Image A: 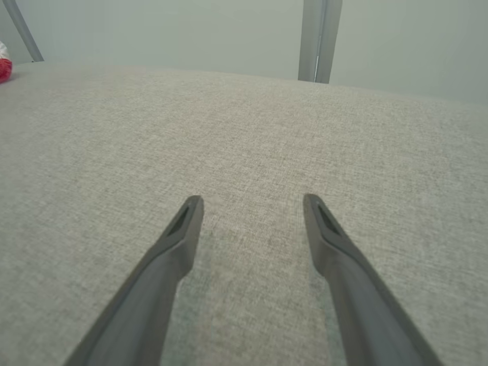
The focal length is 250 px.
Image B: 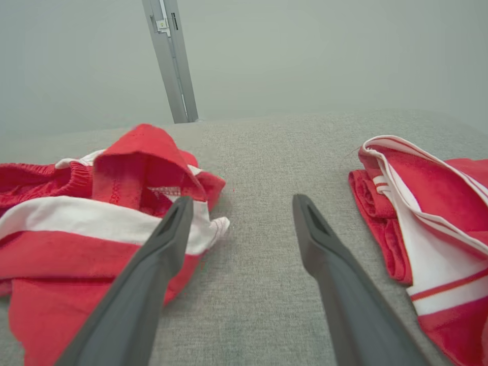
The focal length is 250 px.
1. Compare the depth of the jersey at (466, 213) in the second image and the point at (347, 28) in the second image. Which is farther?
point at (347, 28) in the second image
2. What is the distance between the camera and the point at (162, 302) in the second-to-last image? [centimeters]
7.0
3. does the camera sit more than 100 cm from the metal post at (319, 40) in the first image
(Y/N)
N
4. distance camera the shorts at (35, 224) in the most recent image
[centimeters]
15.4
